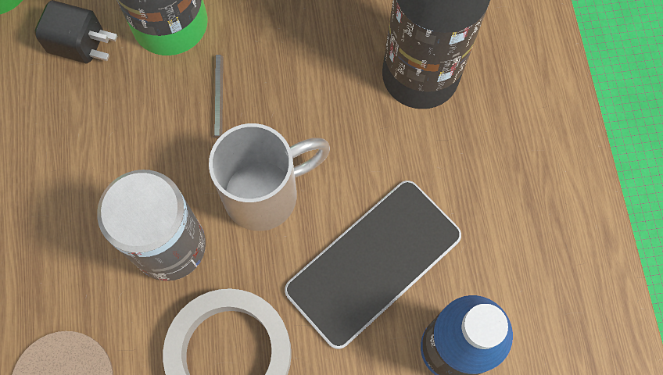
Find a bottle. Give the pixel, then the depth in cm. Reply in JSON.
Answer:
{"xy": [467, 337], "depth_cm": 54.4}

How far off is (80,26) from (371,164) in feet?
0.986

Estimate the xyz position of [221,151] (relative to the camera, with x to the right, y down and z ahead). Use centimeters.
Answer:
(-9.2, -3.1, 65.5)

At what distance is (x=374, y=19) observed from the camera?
779 millimetres

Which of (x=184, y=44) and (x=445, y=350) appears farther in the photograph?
(x=184, y=44)

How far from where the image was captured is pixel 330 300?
68.5 centimetres

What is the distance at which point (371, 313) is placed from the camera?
68.2cm

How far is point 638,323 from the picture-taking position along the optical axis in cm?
68.9

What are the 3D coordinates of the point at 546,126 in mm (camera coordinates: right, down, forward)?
(206, -59, 745)

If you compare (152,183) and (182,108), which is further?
(182,108)

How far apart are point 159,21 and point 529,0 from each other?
368 millimetres

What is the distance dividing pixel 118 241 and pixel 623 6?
1567mm

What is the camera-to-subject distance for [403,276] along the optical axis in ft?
2.270

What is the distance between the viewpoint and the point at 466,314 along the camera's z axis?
0.549m

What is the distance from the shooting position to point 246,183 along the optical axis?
2.367 ft

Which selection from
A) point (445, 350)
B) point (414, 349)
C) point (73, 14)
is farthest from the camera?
point (73, 14)

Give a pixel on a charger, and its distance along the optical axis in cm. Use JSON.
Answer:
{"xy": [71, 32], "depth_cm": 72.3}

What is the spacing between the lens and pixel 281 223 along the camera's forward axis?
0.711 metres

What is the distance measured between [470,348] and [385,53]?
291mm
